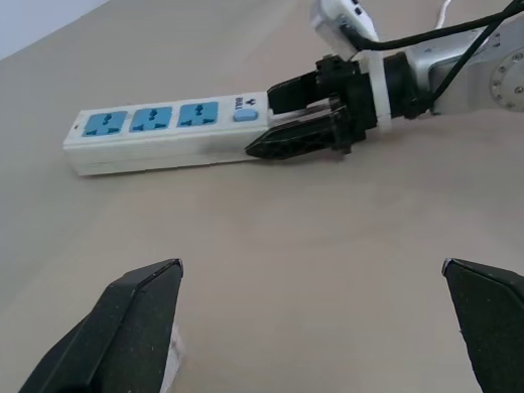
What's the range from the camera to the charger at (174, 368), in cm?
22.2 centimeters or so.
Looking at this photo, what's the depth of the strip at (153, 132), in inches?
The strip at (153, 132) sits about 13.0 inches away.
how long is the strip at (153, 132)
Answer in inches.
It measures roughly 6.9 inches.
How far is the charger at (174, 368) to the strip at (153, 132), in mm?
200 millimeters or so.
